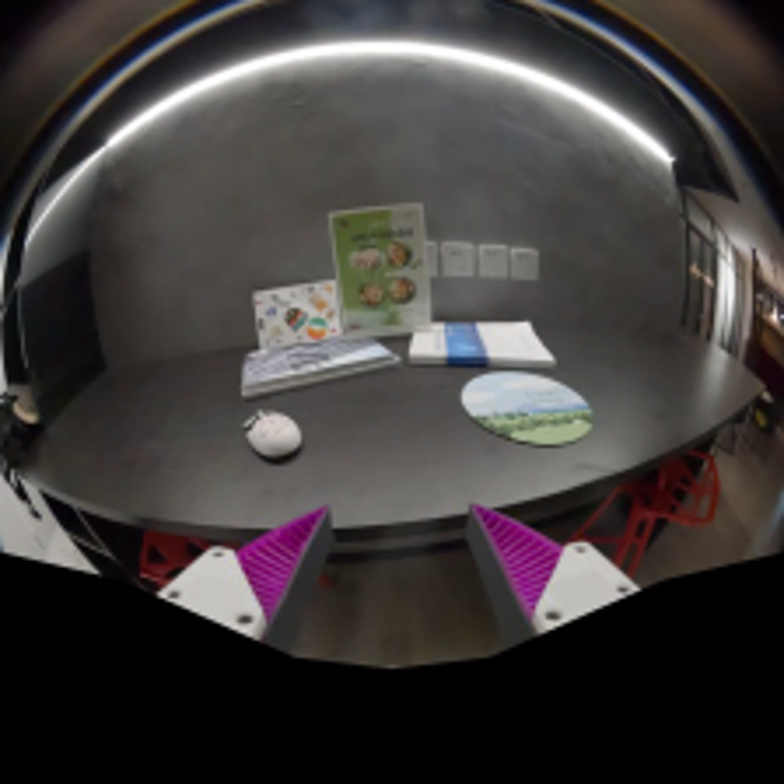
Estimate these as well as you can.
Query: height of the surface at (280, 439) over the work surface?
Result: approx. 0.026 m
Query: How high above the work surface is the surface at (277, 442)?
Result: approx. 0.024 m
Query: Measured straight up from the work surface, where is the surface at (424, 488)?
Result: approx. 0.000 m
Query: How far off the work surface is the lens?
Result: approx. 0.229 m
